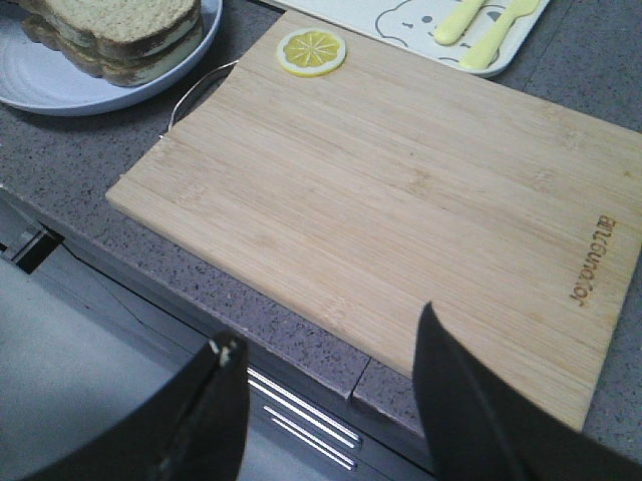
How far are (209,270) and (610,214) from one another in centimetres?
26.6

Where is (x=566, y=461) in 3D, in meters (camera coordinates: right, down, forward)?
(0.031, 0.029, 0.063)

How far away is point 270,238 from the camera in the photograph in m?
0.33

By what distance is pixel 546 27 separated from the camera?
1.477 ft

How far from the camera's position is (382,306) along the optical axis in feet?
0.98

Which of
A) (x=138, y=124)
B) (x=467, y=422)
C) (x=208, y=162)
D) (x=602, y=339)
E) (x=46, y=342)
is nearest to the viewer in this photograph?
(x=467, y=422)

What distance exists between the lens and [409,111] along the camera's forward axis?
380 mm

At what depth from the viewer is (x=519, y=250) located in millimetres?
314

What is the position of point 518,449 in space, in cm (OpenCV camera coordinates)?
(2.7, 2.9, 6.6)

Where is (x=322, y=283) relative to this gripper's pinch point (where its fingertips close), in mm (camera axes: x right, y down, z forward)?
(0, 2, 192)

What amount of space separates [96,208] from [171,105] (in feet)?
0.36

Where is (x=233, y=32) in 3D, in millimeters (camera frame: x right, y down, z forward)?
(-79, -183, 462)

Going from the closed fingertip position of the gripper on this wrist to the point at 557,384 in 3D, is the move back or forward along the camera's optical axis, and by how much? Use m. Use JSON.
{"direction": "forward", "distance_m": 0.155}

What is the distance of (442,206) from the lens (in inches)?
13.13

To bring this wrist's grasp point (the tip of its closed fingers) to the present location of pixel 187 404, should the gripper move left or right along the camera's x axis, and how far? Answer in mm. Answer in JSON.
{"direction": "left", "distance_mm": 24}

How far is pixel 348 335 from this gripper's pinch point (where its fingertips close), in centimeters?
18.1

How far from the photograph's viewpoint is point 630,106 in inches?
15.61

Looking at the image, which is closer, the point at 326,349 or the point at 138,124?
the point at 326,349

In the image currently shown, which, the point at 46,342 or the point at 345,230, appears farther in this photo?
the point at 46,342

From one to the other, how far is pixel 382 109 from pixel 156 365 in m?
0.99

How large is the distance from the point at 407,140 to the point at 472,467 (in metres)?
0.31

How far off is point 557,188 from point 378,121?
134 mm

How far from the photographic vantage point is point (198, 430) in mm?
74

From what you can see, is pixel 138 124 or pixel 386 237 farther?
pixel 138 124

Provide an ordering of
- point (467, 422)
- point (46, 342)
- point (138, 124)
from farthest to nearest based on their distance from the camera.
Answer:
point (46, 342)
point (138, 124)
point (467, 422)

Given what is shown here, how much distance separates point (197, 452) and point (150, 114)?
1.254 ft

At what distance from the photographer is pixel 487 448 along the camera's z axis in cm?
6.8
